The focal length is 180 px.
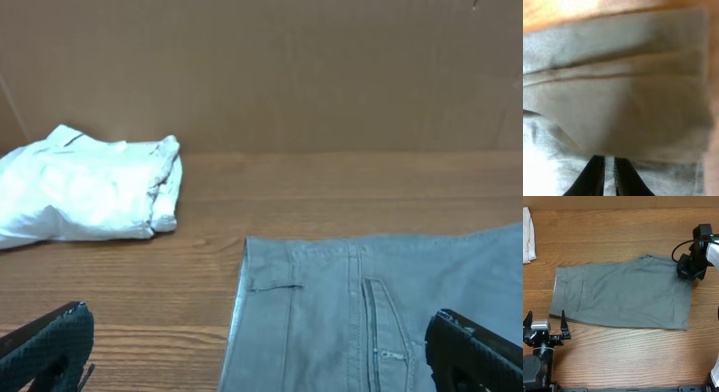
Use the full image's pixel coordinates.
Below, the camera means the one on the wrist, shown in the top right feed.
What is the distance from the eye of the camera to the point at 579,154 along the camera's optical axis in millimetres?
100

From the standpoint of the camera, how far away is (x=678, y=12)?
2.57 inches

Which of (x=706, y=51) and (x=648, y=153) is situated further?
(x=648, y=153)

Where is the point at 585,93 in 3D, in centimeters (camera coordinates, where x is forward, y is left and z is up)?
(8.4, 1.7, 0.2)

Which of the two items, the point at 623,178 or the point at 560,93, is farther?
the point at 560,93

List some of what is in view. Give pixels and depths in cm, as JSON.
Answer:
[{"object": "grey fabric", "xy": [610, 109], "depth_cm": 8.5}]

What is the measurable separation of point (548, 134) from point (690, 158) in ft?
0.25

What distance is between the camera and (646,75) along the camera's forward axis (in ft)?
0.25

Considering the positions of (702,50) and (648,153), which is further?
(648,153)

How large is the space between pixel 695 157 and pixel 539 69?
8.9 cm

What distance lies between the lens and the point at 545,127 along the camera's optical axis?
97 mm

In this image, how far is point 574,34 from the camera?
75 mm

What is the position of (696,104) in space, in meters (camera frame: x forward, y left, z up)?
(0.078, -0.032, -0.003)

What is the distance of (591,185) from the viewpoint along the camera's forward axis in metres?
0.06

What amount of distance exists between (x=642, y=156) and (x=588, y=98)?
0.04 m

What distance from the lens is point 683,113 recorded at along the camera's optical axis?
3.13 inches

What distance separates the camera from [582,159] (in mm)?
102

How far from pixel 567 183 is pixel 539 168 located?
0.02 metres
